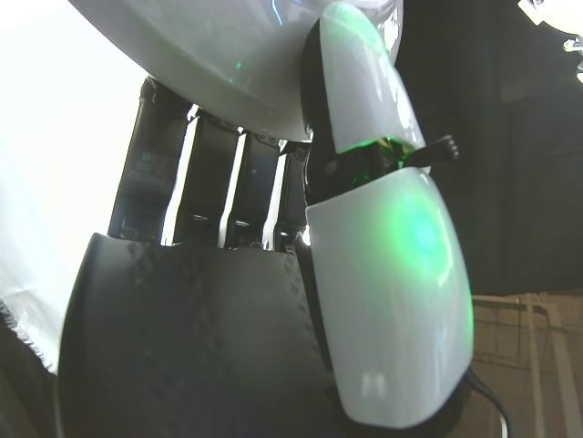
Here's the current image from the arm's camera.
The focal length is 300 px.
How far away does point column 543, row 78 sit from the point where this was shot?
829 mm
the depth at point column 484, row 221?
1019 mm
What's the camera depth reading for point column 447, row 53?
883 mm
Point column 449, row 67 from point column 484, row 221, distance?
502 mm
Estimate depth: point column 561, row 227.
921 mm
